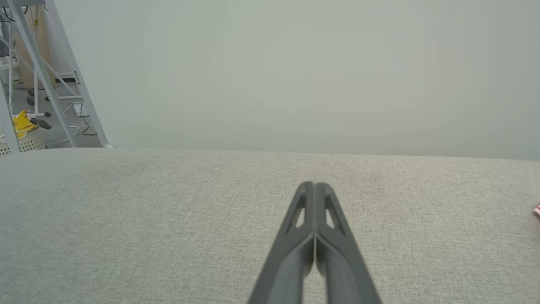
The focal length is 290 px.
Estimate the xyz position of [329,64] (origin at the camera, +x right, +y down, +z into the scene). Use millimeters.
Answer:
(126, -187, 607)

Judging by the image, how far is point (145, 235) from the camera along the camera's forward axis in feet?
1.026

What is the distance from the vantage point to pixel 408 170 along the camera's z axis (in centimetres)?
39.4

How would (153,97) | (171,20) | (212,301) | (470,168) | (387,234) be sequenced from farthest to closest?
(153,97) → (171,20) → (470,168) → (387,234) → (212,301)

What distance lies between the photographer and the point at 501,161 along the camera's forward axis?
1.368 feet

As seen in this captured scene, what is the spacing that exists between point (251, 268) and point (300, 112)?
47.0 cm

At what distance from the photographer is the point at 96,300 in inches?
9.88

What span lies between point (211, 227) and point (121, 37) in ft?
2.039

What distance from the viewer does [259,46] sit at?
63.7 cm

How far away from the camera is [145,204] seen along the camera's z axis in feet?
1.206

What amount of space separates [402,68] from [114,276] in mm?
584

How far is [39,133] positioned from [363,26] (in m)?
1.637

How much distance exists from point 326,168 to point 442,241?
0.189 metres

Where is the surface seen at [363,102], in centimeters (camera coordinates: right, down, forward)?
(20.6, -10.9, 62.1)

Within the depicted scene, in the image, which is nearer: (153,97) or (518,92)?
(518,92)

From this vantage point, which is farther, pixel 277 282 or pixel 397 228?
pixel 397 228

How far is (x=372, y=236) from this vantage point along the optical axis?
275 millimetres

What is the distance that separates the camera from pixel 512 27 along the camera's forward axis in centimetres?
47.8

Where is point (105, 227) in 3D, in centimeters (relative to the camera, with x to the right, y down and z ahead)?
(-18.2, 8.5, 33.4)

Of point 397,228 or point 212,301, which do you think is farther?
point 397,228

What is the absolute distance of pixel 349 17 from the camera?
0.557 m

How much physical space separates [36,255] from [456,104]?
0.715 metres

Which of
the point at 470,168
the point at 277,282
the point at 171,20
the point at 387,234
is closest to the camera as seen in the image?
the point at 277,282
